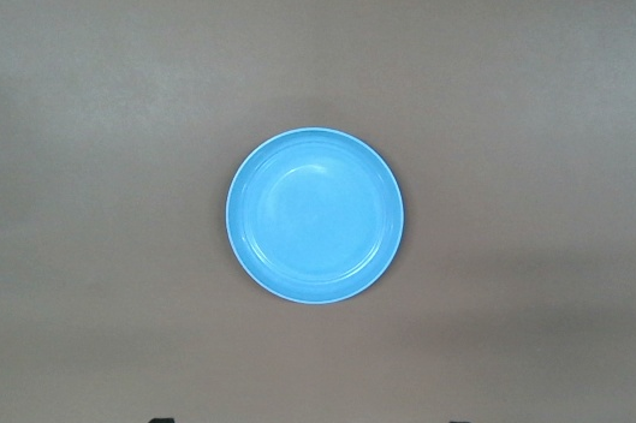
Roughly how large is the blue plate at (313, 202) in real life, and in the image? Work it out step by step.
Actual span ≈ 19.9 cm
Edge pixels: (252, 152), (377, 278)
Span in the image = √((377 - 252)² + (278 - 152)²) = 177 px
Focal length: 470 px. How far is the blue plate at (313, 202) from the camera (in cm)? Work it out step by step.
Depth = focal length · actual span / span in the image = 470 · 19.9 / 177 = 52.8 cm
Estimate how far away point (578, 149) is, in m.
0.527
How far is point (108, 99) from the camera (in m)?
0.516
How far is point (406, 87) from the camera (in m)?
0.513
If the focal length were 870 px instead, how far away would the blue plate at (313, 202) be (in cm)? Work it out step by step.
Depth = focal length · actual span / span in the image = 870 · 19.9 / 177 = 97.8 cm
